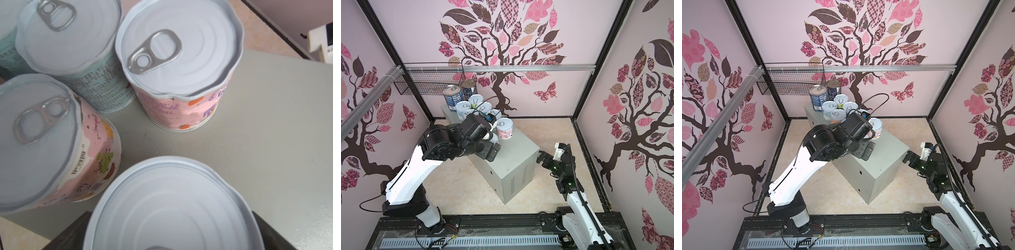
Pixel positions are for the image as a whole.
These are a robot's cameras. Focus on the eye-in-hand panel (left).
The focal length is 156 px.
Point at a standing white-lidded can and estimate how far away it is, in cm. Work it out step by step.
Position in the image: (173, 205)
Edges: (91, 217), (254, 217)
Size in pixels = 254 - 91 = 163 px
True size ≈ 7.4 cm
Distance from the camera = focal length * true size / size in pixels = 156 * 7.4 / 163 = 7.1 cm
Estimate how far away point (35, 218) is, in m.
0.133
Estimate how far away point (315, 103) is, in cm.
13.5
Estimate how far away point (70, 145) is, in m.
0.083
